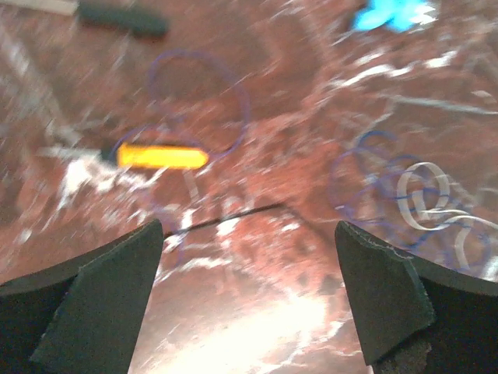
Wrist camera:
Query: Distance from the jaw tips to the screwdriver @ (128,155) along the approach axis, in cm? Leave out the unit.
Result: 10.1
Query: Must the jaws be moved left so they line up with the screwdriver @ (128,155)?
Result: yes
